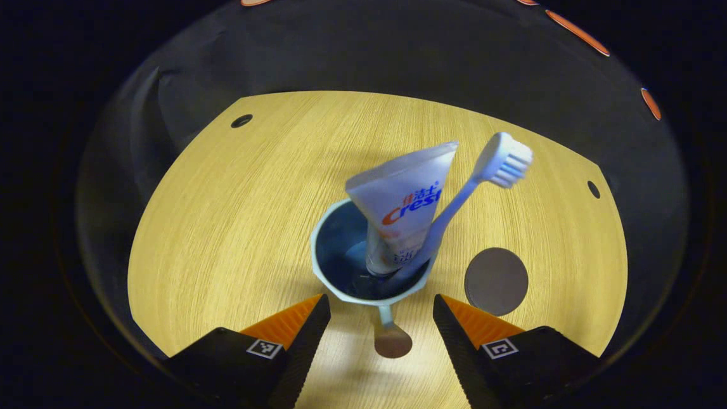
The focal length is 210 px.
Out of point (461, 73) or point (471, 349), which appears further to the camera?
point (461, 73)

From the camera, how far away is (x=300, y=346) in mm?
80

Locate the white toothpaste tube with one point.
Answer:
(404,212)

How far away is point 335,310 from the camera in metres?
0.198

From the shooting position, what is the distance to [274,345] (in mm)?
67

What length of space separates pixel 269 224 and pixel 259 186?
87 millimetres

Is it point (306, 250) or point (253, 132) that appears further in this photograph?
point (253, 132)

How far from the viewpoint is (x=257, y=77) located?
428mm

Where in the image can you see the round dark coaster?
(496,281)

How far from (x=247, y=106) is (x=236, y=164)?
0.291m

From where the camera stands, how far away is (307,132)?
1.258ft

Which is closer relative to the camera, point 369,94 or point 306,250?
point 306,250

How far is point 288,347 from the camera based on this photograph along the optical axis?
7.2 centimetres

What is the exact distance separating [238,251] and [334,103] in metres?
0.415

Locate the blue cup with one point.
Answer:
(339,246)

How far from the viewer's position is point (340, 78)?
0.419 metres

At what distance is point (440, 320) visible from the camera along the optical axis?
118 millimetres

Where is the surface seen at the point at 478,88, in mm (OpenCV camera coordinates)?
(249, -298, 326)

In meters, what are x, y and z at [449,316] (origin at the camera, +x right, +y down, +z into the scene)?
(0.055, 0.084, 0.105)

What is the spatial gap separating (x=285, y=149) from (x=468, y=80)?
0.418 meters
